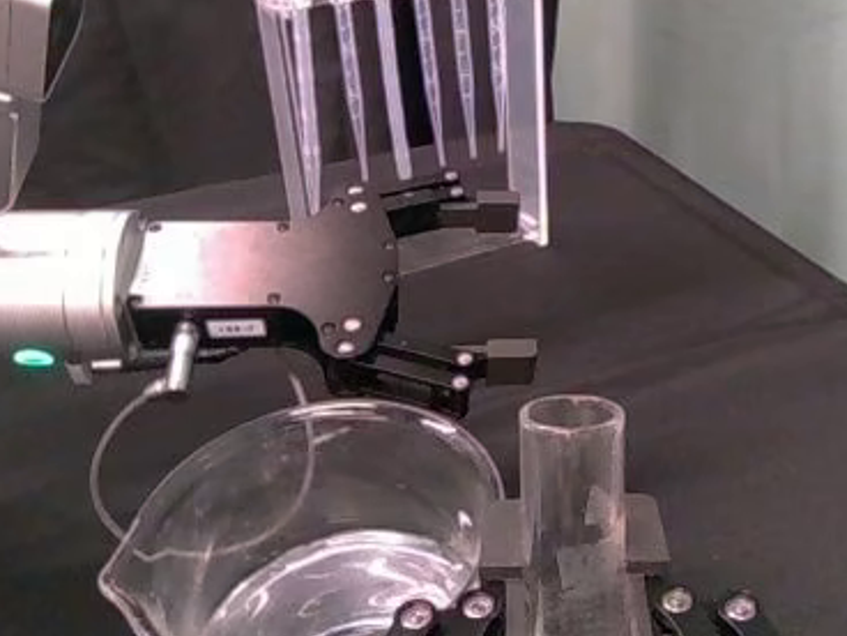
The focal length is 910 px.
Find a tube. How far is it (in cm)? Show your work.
Location: (569, 528)
Endpoints: (526, 554), (625, 553)
Size in the image = sqrt((625 - 526)^2 + (554 - 553)^2) = 99 px
Real size: about 1.6 cm
Depth = focal length * real size / size in the image = 910 * 1.6 / 99 = 14.7 cm
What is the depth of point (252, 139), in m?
1.196
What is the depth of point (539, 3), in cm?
53.7
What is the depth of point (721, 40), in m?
1.105
